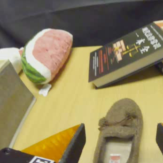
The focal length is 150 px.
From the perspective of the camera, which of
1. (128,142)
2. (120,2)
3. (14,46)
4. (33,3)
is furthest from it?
(14,46)

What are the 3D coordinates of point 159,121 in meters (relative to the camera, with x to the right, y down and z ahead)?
(0.165, 0.112, 0.299)

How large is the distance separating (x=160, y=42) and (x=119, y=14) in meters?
0.378

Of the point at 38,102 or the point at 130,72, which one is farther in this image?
the point at 38,102

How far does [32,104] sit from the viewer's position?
0.471 m

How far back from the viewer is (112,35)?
72.1 centimetres

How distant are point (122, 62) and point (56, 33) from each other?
328 mm

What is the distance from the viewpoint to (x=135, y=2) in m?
0.575

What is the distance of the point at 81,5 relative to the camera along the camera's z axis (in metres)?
0.659

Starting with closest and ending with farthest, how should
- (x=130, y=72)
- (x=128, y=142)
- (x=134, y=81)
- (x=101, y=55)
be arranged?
1. (x=128, y=142)
2. (x=130, y=72)
3. (x=134, y=81)
4. (x=101, y=55)

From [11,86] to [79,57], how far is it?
1.215ft

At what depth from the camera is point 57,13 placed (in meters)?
0.720

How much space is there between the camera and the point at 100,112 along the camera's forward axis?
381mm

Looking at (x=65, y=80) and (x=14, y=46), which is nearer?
(x=65, y=80)

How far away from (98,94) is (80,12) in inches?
19.74

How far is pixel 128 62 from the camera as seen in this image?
0.391 meters

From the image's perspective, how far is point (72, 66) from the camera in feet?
2.030

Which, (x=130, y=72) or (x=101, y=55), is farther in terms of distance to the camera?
(x=101, y=55)

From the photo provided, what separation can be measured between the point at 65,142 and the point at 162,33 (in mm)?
415

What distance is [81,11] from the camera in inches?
26.74

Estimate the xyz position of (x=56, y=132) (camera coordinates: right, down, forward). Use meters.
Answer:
(-0.070, 0.147, 0.362)

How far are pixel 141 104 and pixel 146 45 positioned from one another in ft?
0.621

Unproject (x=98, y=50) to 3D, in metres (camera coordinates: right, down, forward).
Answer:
(0.060, -0.130, 0.538)
